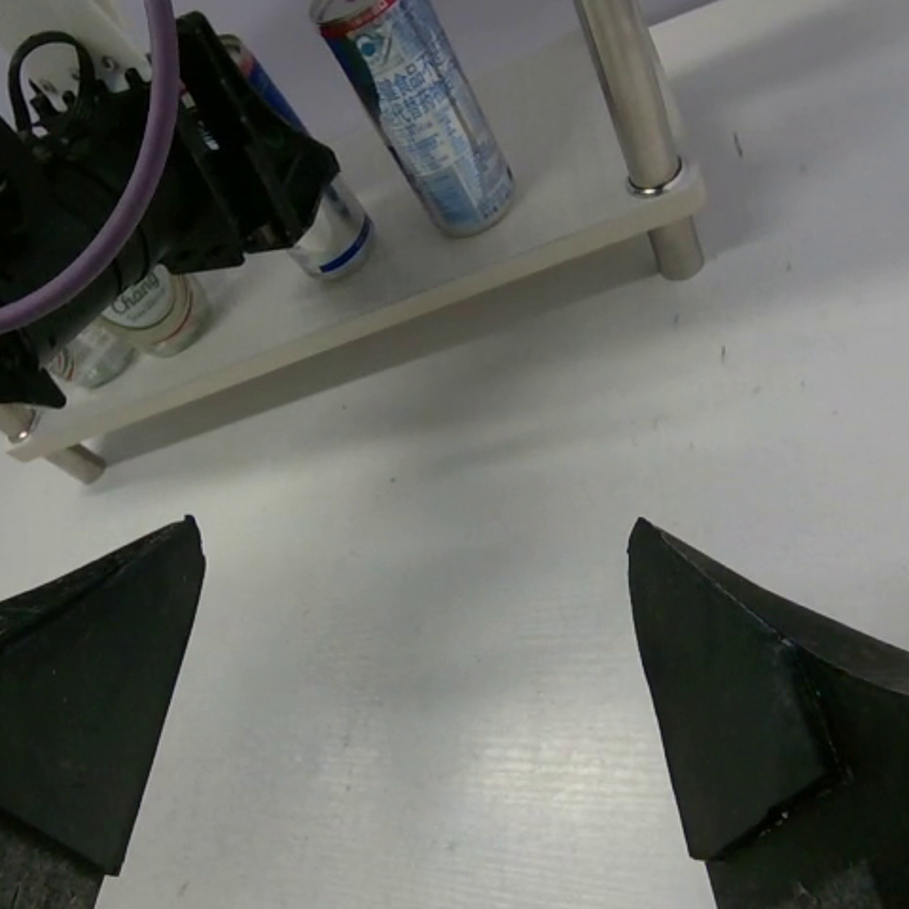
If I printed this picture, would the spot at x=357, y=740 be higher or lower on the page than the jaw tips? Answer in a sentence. The spot at x=357, y=740 is lower in the picture.
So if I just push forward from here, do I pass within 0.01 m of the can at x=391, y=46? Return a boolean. False
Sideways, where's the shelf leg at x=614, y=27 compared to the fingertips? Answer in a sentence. Lining my fingers up with the shelf leg at x=614, y=27 takes a sideways move of 0.076 m right.
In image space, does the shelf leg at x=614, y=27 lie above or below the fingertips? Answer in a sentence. In the picture, the shelf leg at x=614, y=27 is above the fingertips.
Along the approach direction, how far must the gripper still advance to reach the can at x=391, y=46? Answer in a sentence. Only counting the approach direction, the can at x=391, y=46 is forward of the fingertip plane by 0.269 m.
